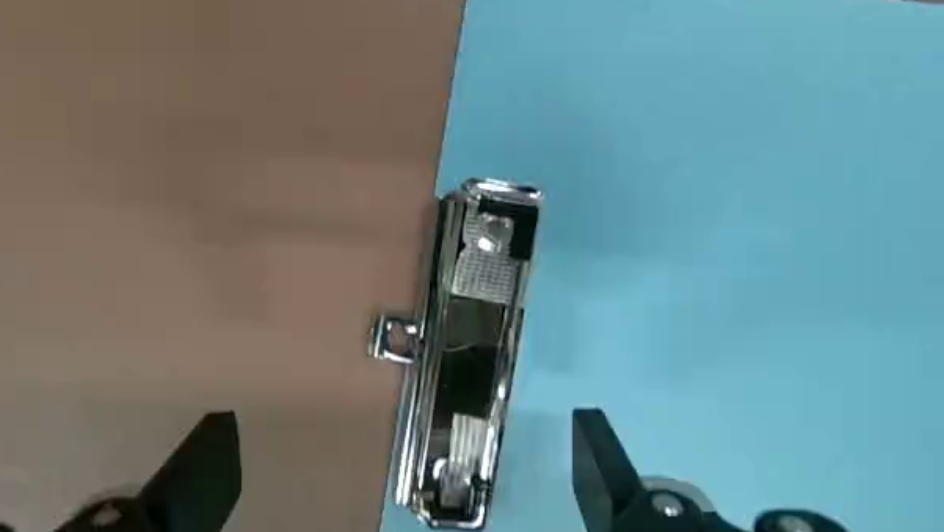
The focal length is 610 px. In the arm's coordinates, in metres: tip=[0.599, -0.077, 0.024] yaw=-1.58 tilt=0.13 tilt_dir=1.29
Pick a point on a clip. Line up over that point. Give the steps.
Clip: pixel (469, 352)
Going straight down, the gripper lands at: (418, 399)
Error right in the image ≈ 0.014 m
Error up in the image ≈ 0.014 m
Image right, in the arm's axes = (cos(yaw), sin(yaw)) = (cos(-1.58), sin(-1.58)) = (-0.009, -1.000)
Image up, in the arm's axes = (-sin(yaw), cos(yaw)) = (1.000, -0.009)
Move = error right * image right + error up * image up = 0.014 * (-0.009, -1.000) + 0.014 * (1.000, -0.009) = (0.014, -0.014) m
Target = tip + move = (0.599, -0.077) + (0.014, -0.014) = (0.613, -0.091) m
Distance to move = sqrt(0.014^2 + (-0.014)^2) = 0.01980 m
Lined up already (within 0.02 m)? 0.01980 < 0.02, so yes
